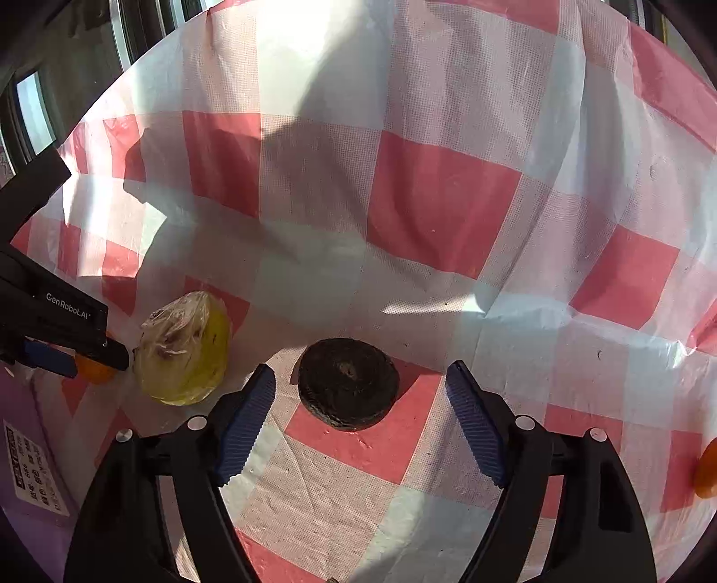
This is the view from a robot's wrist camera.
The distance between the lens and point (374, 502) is 3.6 in.
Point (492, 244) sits 3.9 in from the camera.
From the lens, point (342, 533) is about 3.2 in away.
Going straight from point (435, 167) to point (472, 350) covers 3.3 in.
